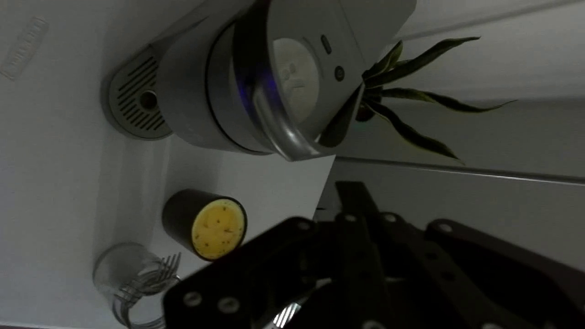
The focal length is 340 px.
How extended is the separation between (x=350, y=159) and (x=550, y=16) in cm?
65.0

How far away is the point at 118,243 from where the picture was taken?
468mm

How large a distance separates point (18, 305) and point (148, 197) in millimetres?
190

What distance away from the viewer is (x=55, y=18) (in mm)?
397

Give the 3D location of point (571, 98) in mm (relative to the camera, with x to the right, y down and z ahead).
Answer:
(740, -177, 889)

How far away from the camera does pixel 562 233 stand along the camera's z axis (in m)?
0.790

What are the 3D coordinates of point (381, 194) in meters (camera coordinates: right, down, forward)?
(0.292, 0.096, 1.105)

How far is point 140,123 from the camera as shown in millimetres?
454

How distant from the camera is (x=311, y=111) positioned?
26.0cm

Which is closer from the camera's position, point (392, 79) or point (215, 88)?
point (215, 88)

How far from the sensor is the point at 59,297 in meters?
0.426

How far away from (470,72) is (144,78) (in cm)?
86.5

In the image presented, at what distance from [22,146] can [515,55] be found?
99.3 cm

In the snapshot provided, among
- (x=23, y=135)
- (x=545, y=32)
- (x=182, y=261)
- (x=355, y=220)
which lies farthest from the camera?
(x=545, y=32)

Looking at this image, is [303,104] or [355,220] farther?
[303,104]

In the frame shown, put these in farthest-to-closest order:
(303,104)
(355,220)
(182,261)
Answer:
1. (182,261)
2. (303,104)
3. (355,220)

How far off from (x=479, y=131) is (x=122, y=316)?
3.357 feet

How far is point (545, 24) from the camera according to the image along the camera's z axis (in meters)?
0.714

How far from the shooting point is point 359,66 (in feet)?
0.984

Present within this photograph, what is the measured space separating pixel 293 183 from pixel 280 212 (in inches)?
2.60

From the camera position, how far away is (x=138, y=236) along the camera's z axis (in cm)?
48.6

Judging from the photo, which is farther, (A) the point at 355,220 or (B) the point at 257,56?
(B) the point at 257,56

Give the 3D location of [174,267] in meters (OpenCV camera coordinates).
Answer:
(-0.135, 0.117, 0.384)
